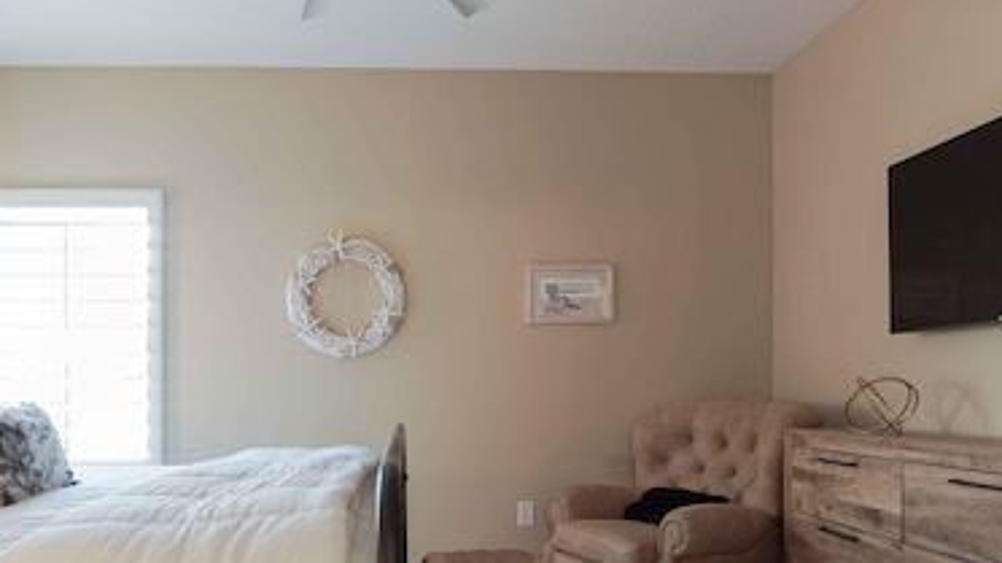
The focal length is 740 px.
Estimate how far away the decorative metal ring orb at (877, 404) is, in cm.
316.2
